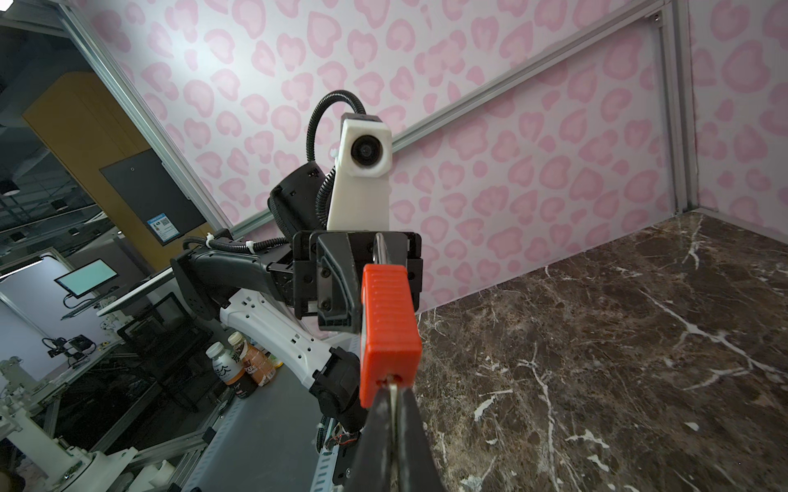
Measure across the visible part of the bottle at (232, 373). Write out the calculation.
Real span: about 16.6 cm
Opposite edges: (209, 347), (250, 394)
Span in pixels = sqrt((250 - 209)^2 + (394 - 347)^2) = 62 px
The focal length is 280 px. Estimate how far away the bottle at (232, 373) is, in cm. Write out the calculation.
Depth = focal length * real span / span in pixels = 280 * 16.6 / 62 = 75.0 cm
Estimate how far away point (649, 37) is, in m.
0.52
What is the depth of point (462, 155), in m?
0.64
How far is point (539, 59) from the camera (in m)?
0.52
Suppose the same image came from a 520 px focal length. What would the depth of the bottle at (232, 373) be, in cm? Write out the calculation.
Depth = focal length * real span / span in pixels = 520 * 16.6 / 62 = 139.2 cm
